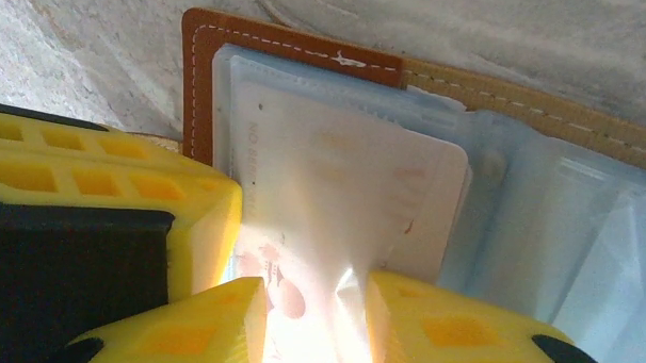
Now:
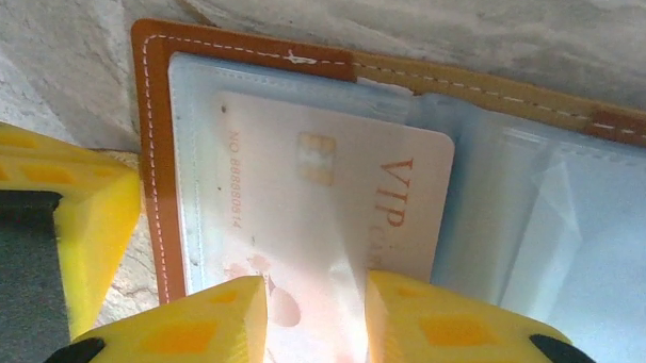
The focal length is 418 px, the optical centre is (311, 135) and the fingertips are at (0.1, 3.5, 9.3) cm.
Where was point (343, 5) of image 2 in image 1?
[469, 38]
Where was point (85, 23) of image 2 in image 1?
[175, 40]
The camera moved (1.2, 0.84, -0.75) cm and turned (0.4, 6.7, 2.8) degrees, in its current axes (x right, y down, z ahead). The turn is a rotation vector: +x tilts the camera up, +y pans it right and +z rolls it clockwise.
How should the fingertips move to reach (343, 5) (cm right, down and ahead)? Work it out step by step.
In image 1: (469, 38)
Lens distortion: small
Corrected for the turn = (469, 38) rotated by (-0.4, -6.7, -2.8) degrees = (410, 38)
Shift in x = 410 − 343 = 67 px
Pixels from centre = 410 − 311 = 99 px
Depth = (focal length × move right − pixels from centre × move ahead) ÷ shift = (418 × 1.2 − 99 × (-0.75)) ÷ 67 = (501.6 − (-74.25)) ÷ 67 = 575.85 ÷ 67 = 8.6 cm
Right of the camera = (x − centre x) × depth ÷ focal length = (343 − 311) × 8.6 ÷ 418 = 0.7 cm
Down from the camera = (y − centre y) × depth ÷ focal length = (5 − 135) × 8.6 ÷ 418 = -2.7 cm
From the fingertips = (right, down, depth) − fingertips = (0.7, -2.7, 8.6) − (0.1, 3.5, 9.3) = (0.6, -6.2, -0.7) cm
If I closed now, would that point be between the fingertips? no
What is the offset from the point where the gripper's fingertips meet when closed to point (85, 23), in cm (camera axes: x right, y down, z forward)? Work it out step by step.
In image 1: (175, 40)
Lens distortion: small
Corrected for the turn = (175, 40) rotated by (-0.4, -6.7, -2.8) degrees = (114, 47)
Shift in x = 114 − 85 = 29 px
Pixels from centre = 114 − 311 = -197 px
Depth = (focal length × move right − pixels from centre × move ahead) ÷ shift = (418 × 1.2 − (-197) × (-0.75)) ÷ 29 = (501.6 − 147.75) ÷ 29 = 353.85 ÷ 29 = 12.2 cm
Right of the camera = (x − centre x) × depth ÷ focal length = (85 − 311) × 12.2 ÷ 418 = -6.6 cm
Down from the camera = (y − centre y) × depth ÷ focal length = (23 − 135) × 12.2 ÷ 418 = -3.3 cm
From the fingertips = (right, down, depth) − fingertips = (-6.6, -3.3, 12.2) − (0.1, 3.5, 9.3) = (-6.7, -6.8, 2.9) cm
If I closed now, would that point be between the fingertips? no
